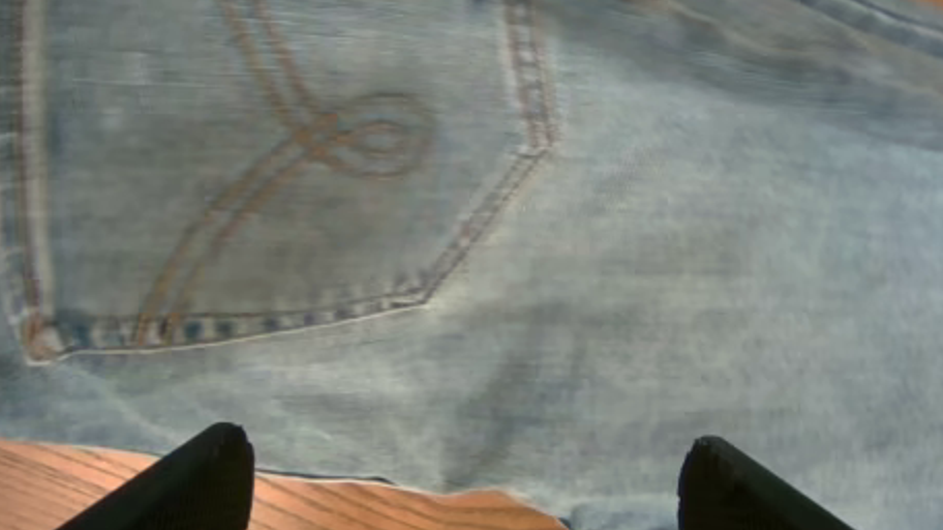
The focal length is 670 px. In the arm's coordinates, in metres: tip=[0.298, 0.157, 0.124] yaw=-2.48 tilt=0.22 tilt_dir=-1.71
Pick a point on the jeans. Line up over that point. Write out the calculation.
Jeans: pixel (393, 156)
Where the gripper would land: (404, 204)
Error right in the image ≈ -0.003 m
Error up in the image ≈ 0.016 m
Image right, in the arm's axes = (cos(yaw), sin(yaw)) = (cos(-2.48), sin(-2.48)) = (-0.789, -0.614)
Image up, in the arm's axes = (-sin(yaw), cos(yaw)) = (0.614, -0.789)
Move = error right * image right + error up * image up = -0.003 * (-0.789, -0.614) + 0.016 * (0.614, -0.789) = (0.012, -0.011) m
New position = tip + move = (0.298, 0.157) + (0.012, -0.011) = (0.310, 0.146) m
Length of the move = sqrt(0.012^2 + (-0.011)^2) = 0.016 m
Already lined up (within 0.02 m)? 0.016 < 0.02, so yes
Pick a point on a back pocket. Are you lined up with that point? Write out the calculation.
Back pocket: pixel (269, 121)
Where the gripper would land: (404, 204)
Error right in the image ≈ -0.041 m
Error up in the image ≈ 0.028 m
Image right, in the arm's axes = (cos(yaw), sin(yaw)) = (cos(-2.48), sin(-2.48)) = (-0.789, -0.614)
Image up, in the arm's axes = (-sin(yaw), cos(yaw)) = (0.614, -0.789)
Move = error right * image right + error up * image up = -0.041 * (-0.789, -0.614) + 0.028 * (0.614, -0.789) = (0.050, 0.003) m
New position = tip + move = (0.298, 0.157) + (0.050, 0.003) = (0.348, 0.160) m
Length of the move = sqrt(0.050^2 + 0.003^2) = 0.050 m
Lined up (within 0.02 m)? 0.050 >= 0.02, so no
